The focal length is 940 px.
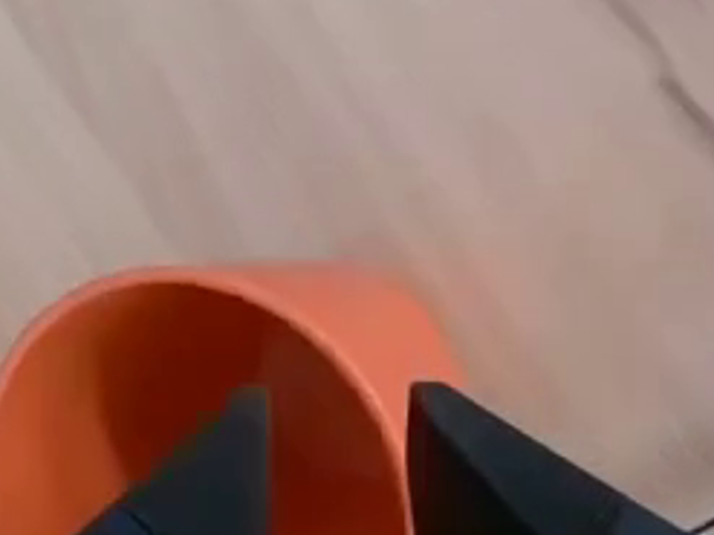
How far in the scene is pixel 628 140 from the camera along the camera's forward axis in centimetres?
36.7

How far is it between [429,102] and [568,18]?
0.200 feet

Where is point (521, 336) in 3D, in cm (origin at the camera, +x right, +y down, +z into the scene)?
(6.5, 2.8, 38.6)

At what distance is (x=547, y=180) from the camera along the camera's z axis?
14.84 inches

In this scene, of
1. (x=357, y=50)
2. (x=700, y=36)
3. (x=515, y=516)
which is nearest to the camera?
(x=515, y=516)

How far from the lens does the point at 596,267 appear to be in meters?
0.376

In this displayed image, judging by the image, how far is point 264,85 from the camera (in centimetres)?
39.4

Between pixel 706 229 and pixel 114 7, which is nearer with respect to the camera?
pixel 706 229

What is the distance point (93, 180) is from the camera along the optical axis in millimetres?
414

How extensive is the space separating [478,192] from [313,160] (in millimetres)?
68

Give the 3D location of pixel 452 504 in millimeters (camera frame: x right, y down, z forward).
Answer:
(9, 22, 90)

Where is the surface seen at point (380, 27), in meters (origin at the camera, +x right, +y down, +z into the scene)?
(0.009, -0.098, 0.386)

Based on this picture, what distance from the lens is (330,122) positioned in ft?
1.281

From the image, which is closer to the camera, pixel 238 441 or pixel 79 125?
pixel 238 441

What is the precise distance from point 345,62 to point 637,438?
18.9 centimetres

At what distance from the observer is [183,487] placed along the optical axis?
7.7 cm

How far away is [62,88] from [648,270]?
0.841 feet

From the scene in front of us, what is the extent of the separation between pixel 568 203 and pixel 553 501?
0.307 meters

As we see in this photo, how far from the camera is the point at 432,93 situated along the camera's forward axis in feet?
1.260

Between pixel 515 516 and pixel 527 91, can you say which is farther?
pixel 527 91

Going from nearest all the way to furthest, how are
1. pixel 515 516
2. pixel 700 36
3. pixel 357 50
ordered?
pixel 515 516 < pixel 700 36 < pixel 357 50

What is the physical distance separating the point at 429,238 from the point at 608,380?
0.089 metres

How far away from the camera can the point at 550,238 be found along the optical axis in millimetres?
379
